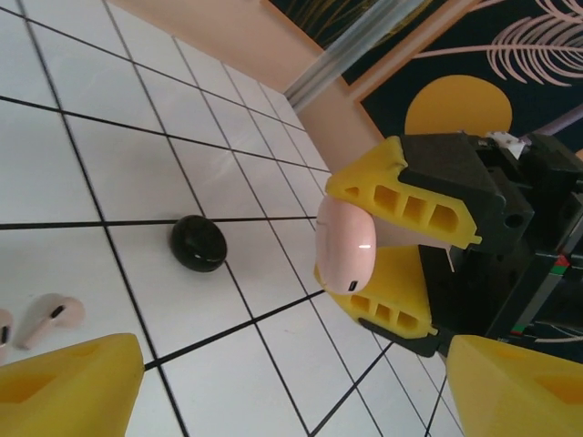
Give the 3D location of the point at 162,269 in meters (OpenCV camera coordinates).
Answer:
(-0.093, 0.036, 0.263)

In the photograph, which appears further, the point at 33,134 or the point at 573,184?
the point at 33,134

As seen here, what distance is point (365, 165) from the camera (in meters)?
0.155

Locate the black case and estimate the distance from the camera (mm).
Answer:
[199, 243], 279 mm

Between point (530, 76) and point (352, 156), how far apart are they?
33.3 centimetres

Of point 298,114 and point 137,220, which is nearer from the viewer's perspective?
point 137,220

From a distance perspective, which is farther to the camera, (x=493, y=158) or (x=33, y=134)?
(x=33, y=134)

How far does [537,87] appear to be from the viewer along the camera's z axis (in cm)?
59.1

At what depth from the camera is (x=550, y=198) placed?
5.64 inches

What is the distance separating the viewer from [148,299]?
0.240m

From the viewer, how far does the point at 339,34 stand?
0.717 m

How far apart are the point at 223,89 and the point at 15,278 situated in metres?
0.409

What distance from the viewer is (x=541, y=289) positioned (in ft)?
0.454

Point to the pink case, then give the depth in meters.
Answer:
(344,244), 0.151 meters

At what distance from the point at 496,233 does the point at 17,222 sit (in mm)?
242

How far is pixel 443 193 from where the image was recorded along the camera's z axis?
0.439 ft

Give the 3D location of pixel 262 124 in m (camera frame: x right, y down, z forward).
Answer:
(-0.043, -0.152, 0.569)

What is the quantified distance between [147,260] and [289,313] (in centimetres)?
15.0

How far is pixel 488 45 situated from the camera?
0.626 metres
